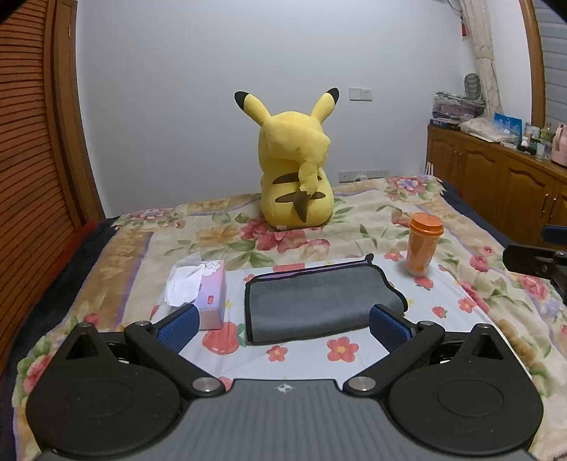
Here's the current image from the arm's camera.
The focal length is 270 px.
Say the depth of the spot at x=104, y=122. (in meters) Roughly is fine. About 1.35 m
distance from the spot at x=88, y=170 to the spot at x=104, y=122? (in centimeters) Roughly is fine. About 36 cm
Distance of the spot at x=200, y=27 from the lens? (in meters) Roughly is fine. About 1.17 m
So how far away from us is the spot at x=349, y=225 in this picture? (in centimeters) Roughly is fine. About 82 cm
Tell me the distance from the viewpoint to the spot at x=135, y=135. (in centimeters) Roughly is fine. About 145 cm
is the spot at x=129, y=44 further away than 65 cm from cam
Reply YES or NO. YES
